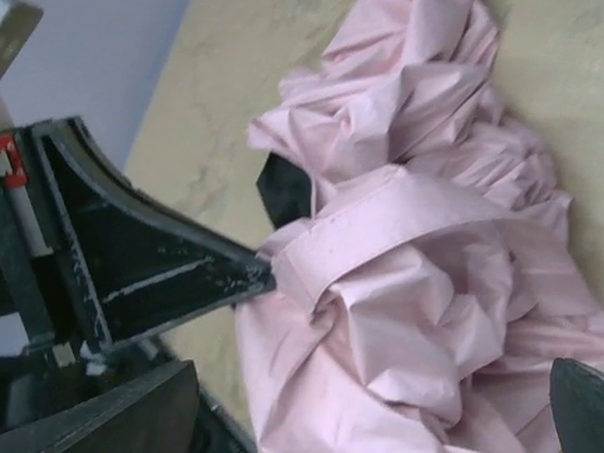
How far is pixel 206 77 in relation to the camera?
2.252 ft

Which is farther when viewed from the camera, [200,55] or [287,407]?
[200,55]

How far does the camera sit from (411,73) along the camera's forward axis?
32.1 cm

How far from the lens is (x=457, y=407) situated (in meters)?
0.26

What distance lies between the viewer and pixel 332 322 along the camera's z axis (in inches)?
11.08

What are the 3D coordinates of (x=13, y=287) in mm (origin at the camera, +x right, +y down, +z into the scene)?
(-113, 24, 256)

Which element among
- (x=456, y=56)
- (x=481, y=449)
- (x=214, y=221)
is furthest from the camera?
(x=214, y=221)

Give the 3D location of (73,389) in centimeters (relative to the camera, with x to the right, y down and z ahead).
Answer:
(-18.5, 13.3, 52.6)

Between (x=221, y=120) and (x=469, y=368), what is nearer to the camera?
(x=469, y=368)

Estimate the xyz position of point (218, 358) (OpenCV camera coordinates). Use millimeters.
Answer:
(-72, 117, 556)

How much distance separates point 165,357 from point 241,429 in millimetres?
139

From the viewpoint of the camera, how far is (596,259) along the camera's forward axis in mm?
317

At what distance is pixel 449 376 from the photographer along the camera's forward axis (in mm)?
261

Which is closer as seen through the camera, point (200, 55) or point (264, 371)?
point (264, 371)

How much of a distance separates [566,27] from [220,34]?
1.392ft

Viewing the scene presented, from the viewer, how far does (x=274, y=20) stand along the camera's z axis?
0.61 m

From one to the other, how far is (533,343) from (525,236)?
0.07 m

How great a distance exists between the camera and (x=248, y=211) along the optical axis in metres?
0.57

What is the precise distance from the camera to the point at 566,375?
0.12 meters

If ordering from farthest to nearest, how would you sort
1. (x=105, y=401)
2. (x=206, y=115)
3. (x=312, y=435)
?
(x=206, y=115) → (x=312, y=435) → (x=105, y=401)

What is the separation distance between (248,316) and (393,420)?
0.286 feet

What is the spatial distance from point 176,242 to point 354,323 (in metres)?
0.09

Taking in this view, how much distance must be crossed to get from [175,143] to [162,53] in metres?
0.15
